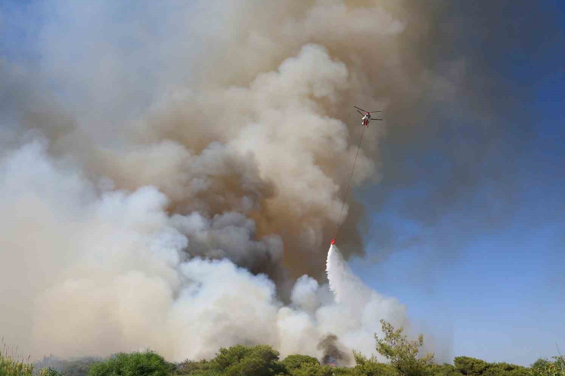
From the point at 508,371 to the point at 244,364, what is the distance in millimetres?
24320

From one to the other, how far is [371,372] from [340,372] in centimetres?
448

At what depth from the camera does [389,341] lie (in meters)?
23.4

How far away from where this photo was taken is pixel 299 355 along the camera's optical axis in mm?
33779

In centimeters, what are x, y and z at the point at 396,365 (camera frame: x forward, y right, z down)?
(2306, 577, 911)

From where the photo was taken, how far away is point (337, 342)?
46592 mm

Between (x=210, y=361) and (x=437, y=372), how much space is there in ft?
53.6

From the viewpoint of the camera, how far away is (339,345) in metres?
46.2

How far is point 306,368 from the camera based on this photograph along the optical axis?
2934cm

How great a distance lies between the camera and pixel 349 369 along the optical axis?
1270 inches

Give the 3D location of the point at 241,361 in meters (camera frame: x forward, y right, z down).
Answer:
(29.16, -2.64, 11.21)

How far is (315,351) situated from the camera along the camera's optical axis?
4583 centimetres

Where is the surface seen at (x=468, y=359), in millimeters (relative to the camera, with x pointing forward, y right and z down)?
(40722, 16702, 15612)

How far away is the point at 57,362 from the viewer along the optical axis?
37174 millimetres

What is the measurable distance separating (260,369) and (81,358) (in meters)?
18.6

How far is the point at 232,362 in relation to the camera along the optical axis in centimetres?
3013
